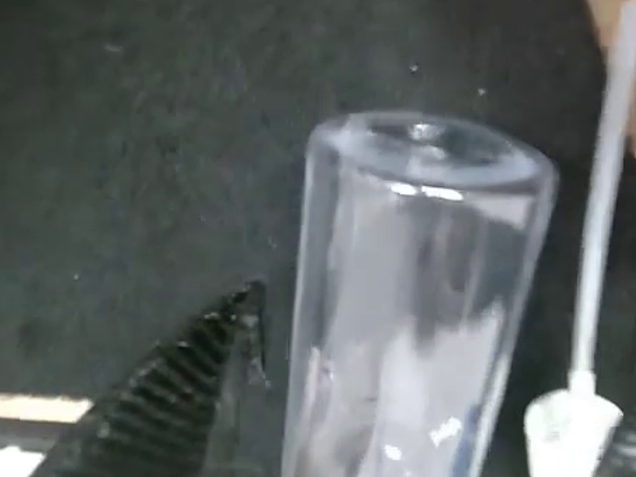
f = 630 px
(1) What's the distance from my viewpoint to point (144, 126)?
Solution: 125 millimetres.
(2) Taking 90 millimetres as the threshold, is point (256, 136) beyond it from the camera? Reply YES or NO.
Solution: YES.
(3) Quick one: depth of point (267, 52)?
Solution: 119 millimetres.
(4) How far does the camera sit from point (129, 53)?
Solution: 119 millimetres.
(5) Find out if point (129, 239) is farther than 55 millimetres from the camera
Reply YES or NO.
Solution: YES.
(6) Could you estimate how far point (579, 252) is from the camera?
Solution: 135 millimetres.
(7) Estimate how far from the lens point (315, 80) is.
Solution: 121 millimetres.
